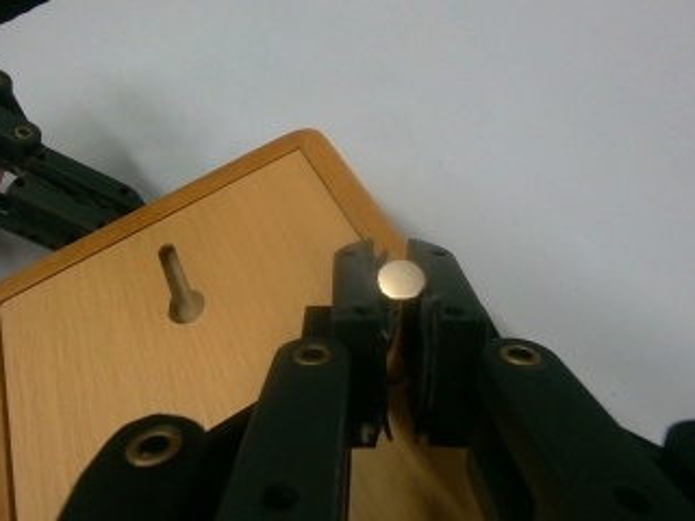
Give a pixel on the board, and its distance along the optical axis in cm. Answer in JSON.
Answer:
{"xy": [155, 380], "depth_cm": 9.7}

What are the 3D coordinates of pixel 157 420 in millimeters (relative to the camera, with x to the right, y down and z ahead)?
(-25, 21, 61)

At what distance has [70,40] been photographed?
1.063 ft

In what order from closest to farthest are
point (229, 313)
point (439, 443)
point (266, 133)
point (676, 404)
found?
point (439, 443)
point (229, 313)
point (676, 404)
point (266, 133)

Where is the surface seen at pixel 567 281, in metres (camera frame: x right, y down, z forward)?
(0.074, 0.007, 0.158)

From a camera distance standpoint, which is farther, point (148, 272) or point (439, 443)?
point (148, 272)

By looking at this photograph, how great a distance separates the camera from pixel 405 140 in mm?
210

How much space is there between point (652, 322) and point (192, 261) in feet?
0.449

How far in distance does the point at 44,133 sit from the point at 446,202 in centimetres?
22.9

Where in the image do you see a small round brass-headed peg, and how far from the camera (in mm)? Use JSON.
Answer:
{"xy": [400, 281], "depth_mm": 87}

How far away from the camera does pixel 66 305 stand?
0.119m

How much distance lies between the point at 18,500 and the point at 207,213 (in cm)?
7.5

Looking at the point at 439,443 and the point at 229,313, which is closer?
the point at 439,443

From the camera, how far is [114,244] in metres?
0.132

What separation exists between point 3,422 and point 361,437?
0.076 meters

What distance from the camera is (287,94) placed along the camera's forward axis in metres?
0.245

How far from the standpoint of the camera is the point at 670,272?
15.4 centimetres

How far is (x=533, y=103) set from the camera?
0.688 feet

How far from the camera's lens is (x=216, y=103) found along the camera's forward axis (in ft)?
0.825
